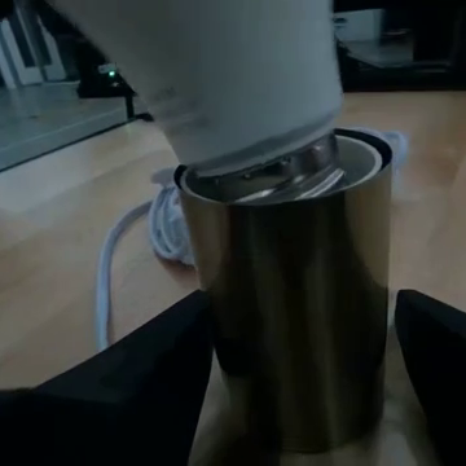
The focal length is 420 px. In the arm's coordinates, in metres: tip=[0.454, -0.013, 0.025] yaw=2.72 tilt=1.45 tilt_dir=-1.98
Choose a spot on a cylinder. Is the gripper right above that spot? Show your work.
Cylinder: at (294, 311)
Where the gripper would land: (311, 401)
Gap right in the picture ≈ -0.004 m
Gap up in the picture ≈ -0.021 m (as if seen from straight overhead; perspective puts the point's pixel above the landing spot)
Picture right, in the arm's axes = (cos(yaw), sin(yaw)) = (cos(2.72), sin(2.72)) = (-0.912, 0.409)
Picture up, in the arm's axes = (-sin(yaw), cos(yaw)) = (-0.409, -0.912)
Move = gap right × picture right + gap up × picture up = -0.004 × (-0.912, 0.409) + (-0.021) × (-0.409, -0.912) = (0.012, 0.018) m
Goal = tip + move = (0.454, -0.013) + (0.012, 0.018) = (0.466, 0.005) m
Distance to move = √(0.012² + 0.018²) = 0.022 m
Lined up (within 0.02 m)? 0.022 ≥ 0.02, so no
